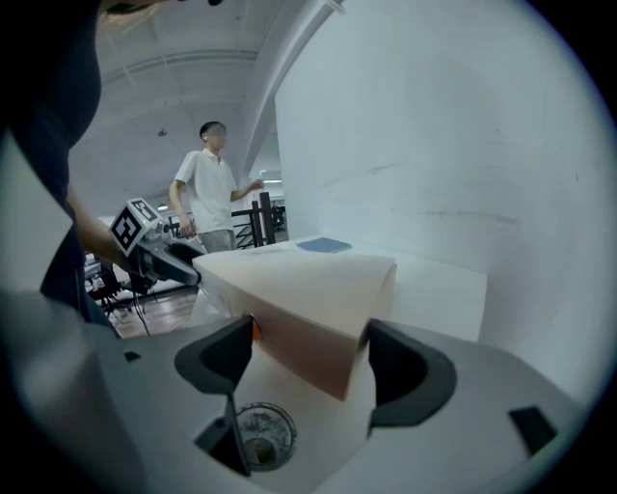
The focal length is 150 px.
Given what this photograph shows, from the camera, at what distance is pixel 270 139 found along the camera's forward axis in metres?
3.15

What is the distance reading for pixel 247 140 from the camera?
2256mm

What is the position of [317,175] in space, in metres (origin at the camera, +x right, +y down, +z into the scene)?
(0.038, -0.415, 0.779)

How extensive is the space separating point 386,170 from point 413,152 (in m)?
0.11

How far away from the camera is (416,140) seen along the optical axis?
31.1 centimetres

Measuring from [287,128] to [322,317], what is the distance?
133.3 cm

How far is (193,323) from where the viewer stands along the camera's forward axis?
0.688 ft

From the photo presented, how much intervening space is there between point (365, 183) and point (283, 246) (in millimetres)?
445

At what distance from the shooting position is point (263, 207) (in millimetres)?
2282

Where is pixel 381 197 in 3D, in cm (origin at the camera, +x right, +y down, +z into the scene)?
(25.1, -18.1, 47.6)

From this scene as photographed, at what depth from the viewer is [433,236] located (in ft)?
1.15

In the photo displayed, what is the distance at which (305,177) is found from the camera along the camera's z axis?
0.90 m

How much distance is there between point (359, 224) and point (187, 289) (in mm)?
2240

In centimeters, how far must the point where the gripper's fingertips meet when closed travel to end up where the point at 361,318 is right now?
4.5

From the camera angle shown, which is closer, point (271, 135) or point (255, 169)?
point (271, 135)

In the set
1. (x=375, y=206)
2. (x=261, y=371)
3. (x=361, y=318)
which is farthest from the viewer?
(x=375, y=206)

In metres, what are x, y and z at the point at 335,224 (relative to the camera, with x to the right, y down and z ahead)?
(0.125, -0.122, 0.746)

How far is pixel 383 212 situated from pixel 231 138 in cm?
478.1

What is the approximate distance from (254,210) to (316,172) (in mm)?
1843

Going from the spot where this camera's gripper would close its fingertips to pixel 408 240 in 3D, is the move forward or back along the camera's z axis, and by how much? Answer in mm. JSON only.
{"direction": "forward", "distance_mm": 316}

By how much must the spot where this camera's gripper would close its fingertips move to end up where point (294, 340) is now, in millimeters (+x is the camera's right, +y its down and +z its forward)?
(-5, 13, -12)

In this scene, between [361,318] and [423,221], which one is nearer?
[361,318]

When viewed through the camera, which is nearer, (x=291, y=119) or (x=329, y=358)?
(x=329, y=358)

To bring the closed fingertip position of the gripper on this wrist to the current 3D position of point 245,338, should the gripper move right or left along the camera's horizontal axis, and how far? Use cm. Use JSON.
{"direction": "left", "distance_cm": 4.1}

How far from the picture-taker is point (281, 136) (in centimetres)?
109.4

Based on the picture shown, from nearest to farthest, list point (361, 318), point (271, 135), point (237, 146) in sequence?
point (361, 318) → point (271, 135) → point (237, 146)

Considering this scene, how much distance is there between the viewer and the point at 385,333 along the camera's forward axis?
77 millimetres
